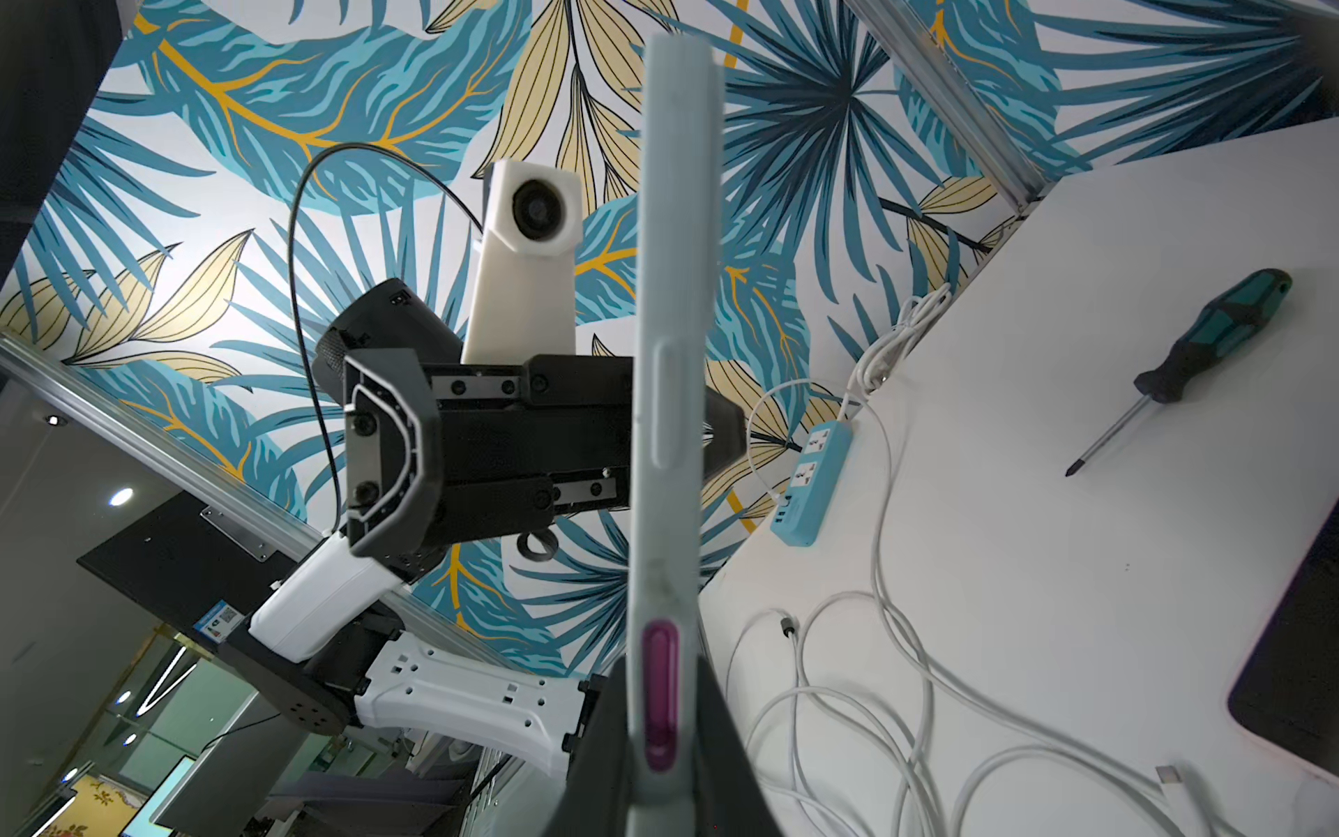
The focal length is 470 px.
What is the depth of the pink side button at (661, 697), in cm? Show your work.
True size ≈ 2.2 cm
Opposite edges: (661, 619), (661, 771)
Apparent size = 771 - 619 = 152 px
Depth = focal length · true size / apparent size = 470 · 2.2 / 152 = 6.8 cm
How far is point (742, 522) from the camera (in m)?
0.757
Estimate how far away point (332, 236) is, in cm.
59.7
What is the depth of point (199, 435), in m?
0.646
